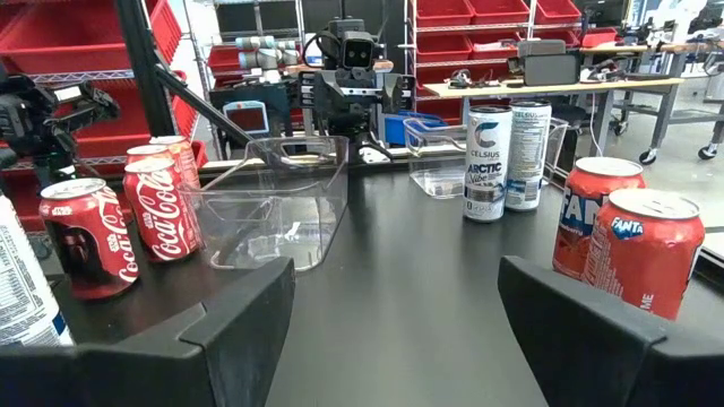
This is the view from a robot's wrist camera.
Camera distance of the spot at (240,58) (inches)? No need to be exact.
That's 113 inches.

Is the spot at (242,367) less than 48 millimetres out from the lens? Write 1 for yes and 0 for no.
0

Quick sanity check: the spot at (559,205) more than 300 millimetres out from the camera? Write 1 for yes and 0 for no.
1

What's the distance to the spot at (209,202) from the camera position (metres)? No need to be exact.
Its depth is about 0.38 metres.

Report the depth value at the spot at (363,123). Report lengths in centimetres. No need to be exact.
About 71 centimetres.

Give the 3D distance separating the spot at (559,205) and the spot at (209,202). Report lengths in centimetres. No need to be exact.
Close to 50 centimetres.

